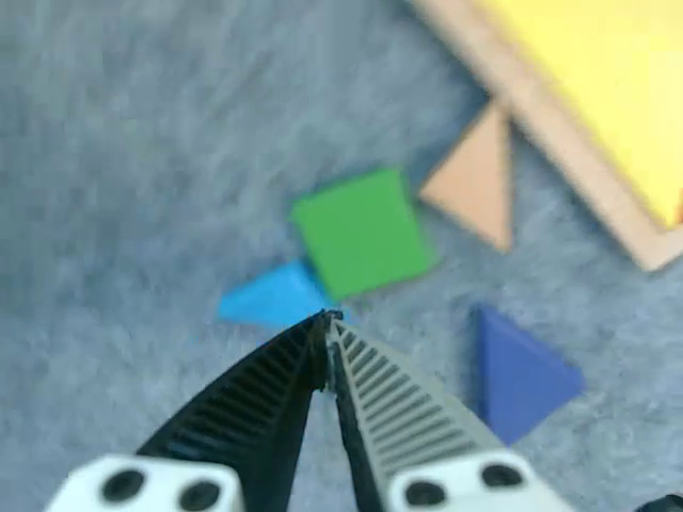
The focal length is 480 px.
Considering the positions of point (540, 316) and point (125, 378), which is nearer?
point (540, 316)

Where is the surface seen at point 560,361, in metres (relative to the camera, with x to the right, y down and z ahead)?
(0.076, 0.036, 0.167)

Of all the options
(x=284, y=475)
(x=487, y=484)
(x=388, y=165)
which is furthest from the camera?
(x=388, y=165)

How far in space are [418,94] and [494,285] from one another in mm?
67

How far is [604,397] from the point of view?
17.6 cm

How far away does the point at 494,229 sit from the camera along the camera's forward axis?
14.5cm

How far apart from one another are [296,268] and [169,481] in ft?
0.290

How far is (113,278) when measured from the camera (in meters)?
0.170

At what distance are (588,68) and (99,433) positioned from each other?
0.710ft

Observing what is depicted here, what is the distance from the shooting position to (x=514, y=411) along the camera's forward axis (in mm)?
173

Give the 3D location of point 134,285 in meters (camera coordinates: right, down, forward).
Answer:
(-0.072, 0.010, 0.170)

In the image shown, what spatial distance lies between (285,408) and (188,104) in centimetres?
9.7

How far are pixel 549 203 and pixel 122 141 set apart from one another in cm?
13.4

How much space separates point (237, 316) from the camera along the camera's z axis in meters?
0.161

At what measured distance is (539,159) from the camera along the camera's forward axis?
14.4 centimetres

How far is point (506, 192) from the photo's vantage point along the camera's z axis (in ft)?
0.472

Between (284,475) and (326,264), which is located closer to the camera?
(284,475)

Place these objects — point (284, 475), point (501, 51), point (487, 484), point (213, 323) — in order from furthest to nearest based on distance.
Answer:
point (213, 323), point (501, 51), point (284, 475), point (487, 484)

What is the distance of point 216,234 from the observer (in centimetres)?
16.1

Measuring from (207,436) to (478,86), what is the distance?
114mm

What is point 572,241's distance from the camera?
0.153 metres

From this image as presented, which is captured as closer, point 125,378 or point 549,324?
point 549,324

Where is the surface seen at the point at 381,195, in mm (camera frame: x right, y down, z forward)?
(12, -18, 142)
